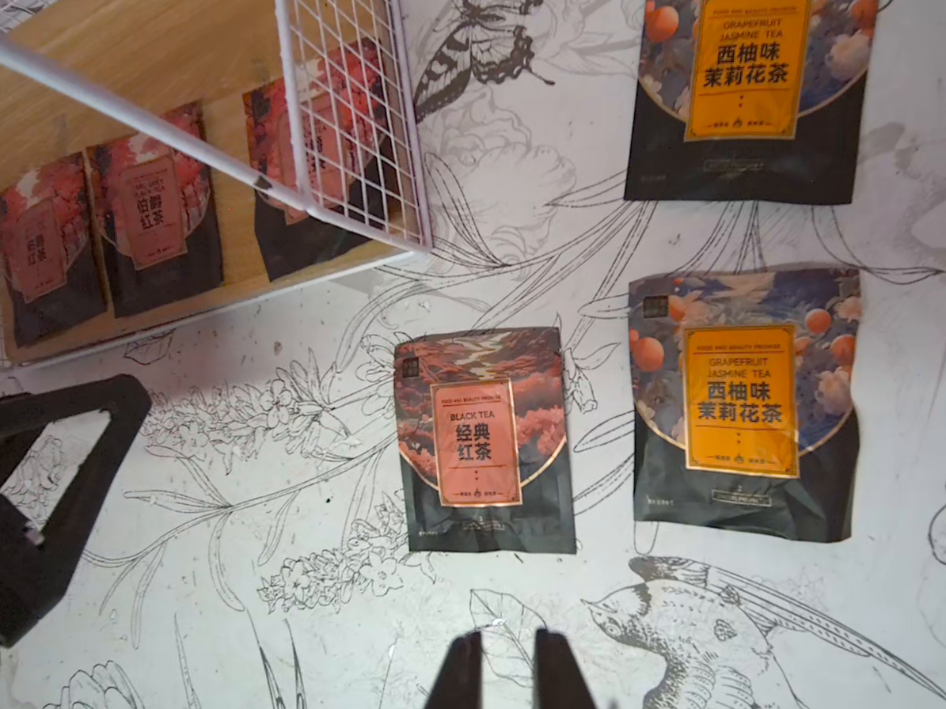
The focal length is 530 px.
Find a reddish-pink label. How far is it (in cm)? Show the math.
Location: (473, 407)
Edges: (435, 447), (515, 441)
Size in pixels = √((515 − 435)² + (447 − 441)²) = 80 px
Actual size ≈ 3.6 cm
Distance from the camera = focal length × actual size / size in pixels = 530 × 3.6 / 80 = 23.9 cm
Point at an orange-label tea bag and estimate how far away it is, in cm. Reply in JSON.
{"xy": [737, 362], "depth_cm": 19.4}
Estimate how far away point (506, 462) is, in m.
0.229
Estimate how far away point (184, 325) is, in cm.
29.5
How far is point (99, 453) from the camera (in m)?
0.183
